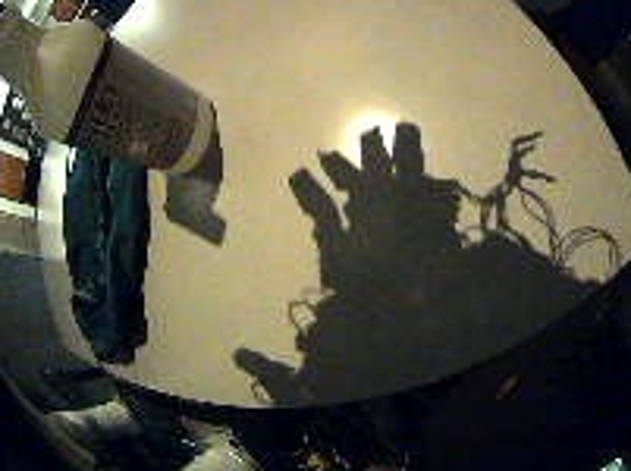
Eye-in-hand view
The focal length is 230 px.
Is the point at (350, 350) more distant from the camera than 6.4 centimeters? True or false?
true
is the point at (538, 284) more distant from the lens than the point at (255, 180)
True or false?
false
What's the distance to the point at (306, 120) from the camera position?
15.8 centimeters
Tell me: the point at (312, 340) or the point at (199, 271), which is nearer the camera?
the point at (312, 340)
Looking at this photo, what's the depth of the point at (441, 299)?
13.1 centimeters
Distance between the point at (538, 284) and the point at (199, 271) please
24.9 centimeters
